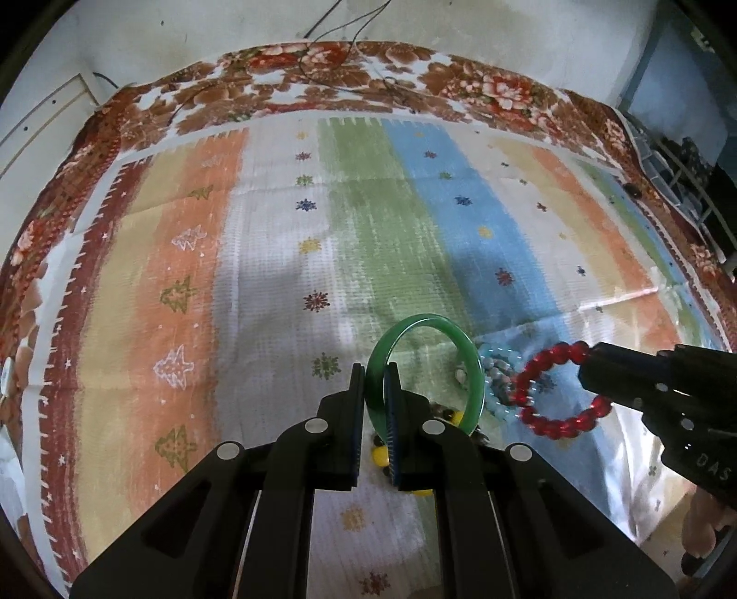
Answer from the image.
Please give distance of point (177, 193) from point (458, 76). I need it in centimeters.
roughly 74.2cm
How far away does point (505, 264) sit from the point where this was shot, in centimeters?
roughly 28.2cm
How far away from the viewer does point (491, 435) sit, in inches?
roughly 7.7in
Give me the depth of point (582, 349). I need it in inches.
roughly 4.7in
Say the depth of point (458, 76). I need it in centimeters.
roughly 56.3cm
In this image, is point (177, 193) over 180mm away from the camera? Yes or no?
yes
